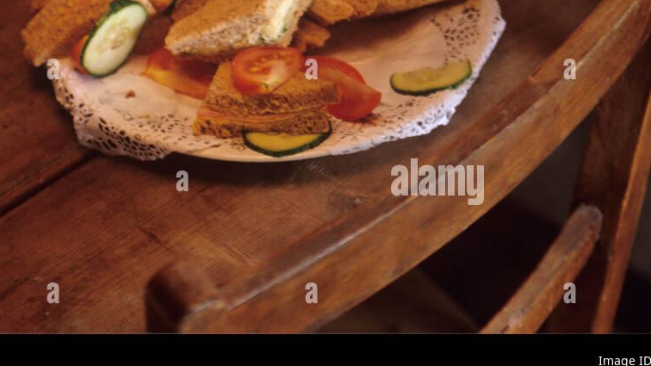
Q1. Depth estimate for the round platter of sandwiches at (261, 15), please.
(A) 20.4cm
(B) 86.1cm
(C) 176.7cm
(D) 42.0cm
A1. (B)

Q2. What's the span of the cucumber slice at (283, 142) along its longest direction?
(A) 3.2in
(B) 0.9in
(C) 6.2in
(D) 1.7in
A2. (D)

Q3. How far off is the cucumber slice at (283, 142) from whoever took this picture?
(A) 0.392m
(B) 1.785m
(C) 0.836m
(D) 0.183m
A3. (C)

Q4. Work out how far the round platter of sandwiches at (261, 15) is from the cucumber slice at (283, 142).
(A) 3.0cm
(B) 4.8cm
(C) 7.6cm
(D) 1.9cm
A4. (C)

